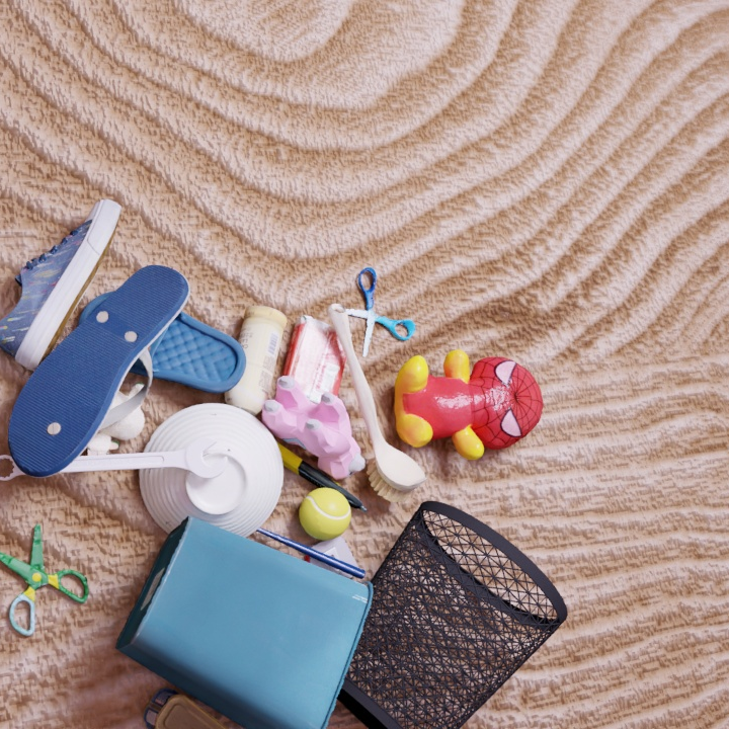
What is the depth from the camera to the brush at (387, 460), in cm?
120.4
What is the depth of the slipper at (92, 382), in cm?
108.1
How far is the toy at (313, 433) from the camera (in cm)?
117.2
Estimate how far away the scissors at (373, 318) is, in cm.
129.2
